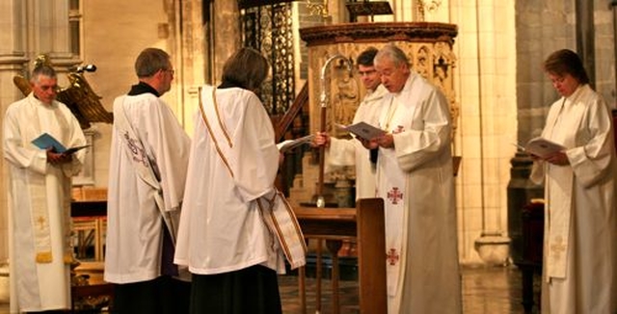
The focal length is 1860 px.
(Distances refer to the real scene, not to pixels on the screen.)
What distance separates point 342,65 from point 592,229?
221 inches

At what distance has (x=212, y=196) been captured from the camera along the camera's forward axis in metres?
9.43

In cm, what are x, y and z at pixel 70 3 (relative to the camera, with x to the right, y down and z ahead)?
(-307, -199, 2405)

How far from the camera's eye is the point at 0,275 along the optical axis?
14.3m

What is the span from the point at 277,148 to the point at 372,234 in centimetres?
118

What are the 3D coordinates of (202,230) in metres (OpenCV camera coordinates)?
(-0.54, 0.38, 9.48)

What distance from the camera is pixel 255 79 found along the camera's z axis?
945 centimetres

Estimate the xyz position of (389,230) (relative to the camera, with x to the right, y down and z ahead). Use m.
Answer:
(0.47, 0.42, 10.67)

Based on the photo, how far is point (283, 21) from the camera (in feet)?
82.1

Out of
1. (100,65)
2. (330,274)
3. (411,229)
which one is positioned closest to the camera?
(411,229)

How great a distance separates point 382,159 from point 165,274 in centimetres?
141

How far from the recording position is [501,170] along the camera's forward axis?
60.5ft

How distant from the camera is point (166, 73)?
34.6 feet

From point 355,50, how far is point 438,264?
5811 millimetres

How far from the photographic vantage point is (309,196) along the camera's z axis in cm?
1776

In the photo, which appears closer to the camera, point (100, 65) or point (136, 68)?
point (136, 68)

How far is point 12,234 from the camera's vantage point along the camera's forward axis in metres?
12.5

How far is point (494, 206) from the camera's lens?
1834 cm

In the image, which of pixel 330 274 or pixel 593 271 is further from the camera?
pixel 330 274

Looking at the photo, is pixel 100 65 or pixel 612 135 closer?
pixel 612 135

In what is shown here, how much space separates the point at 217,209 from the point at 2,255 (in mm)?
5508

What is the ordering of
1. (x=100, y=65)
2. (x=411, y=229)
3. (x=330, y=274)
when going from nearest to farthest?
(x=411, y=229)
(x=330, y=274)
(x=100, y=65)

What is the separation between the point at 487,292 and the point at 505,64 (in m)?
3.98
